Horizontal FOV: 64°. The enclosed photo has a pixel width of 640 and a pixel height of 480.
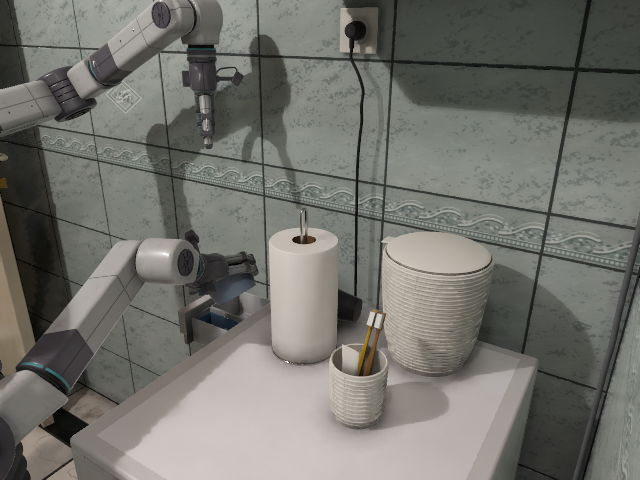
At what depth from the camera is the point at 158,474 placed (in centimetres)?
68.8

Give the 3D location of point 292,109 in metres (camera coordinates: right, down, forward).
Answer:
(-0.062, -0.294, 1.152)

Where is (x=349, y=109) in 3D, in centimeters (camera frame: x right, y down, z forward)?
(6.2, -27.5, 107.6)

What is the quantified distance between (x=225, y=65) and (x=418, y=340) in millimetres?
788

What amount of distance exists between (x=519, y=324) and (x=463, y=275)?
31.6 cm

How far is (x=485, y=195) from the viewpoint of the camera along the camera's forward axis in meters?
0.980

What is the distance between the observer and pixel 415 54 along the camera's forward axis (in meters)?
0.965

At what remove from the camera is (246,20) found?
114.2 cm

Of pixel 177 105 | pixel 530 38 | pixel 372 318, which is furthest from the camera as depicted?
pixel 177 105

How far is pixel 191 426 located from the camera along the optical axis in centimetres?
77.2

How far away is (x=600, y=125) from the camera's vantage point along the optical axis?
2.757ft

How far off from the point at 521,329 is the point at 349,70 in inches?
24.80

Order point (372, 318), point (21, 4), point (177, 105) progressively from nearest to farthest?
point (372, 318)
point (177, 105)
point (21, 4)

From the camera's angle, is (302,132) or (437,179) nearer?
(437,179)

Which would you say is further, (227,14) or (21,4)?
(21,4)

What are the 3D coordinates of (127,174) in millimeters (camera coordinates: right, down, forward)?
(-581, -198, 1543)

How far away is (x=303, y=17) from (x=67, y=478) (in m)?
1.621

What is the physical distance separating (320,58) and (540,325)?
0.703m

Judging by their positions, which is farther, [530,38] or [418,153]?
[418,153]

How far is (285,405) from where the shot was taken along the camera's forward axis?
81.7cm

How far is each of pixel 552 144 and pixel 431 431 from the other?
52.5 cm

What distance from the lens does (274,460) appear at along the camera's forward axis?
712mm

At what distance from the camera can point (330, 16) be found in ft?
3.387
